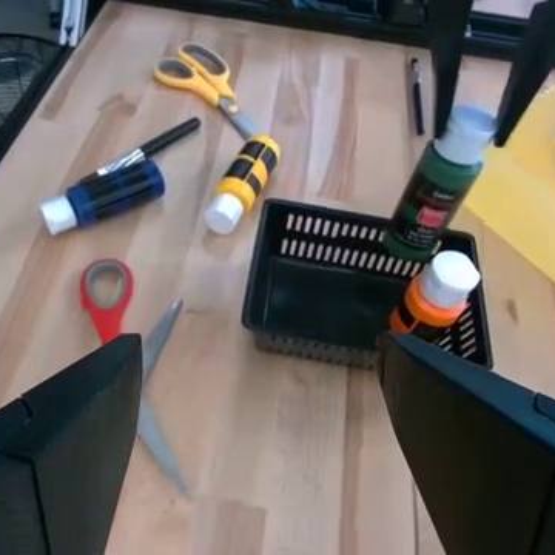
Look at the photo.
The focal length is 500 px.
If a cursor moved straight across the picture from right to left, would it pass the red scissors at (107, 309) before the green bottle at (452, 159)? No
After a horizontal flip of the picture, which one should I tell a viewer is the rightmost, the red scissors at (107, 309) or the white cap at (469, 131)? The red scissors
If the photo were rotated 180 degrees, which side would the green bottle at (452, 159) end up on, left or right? Left
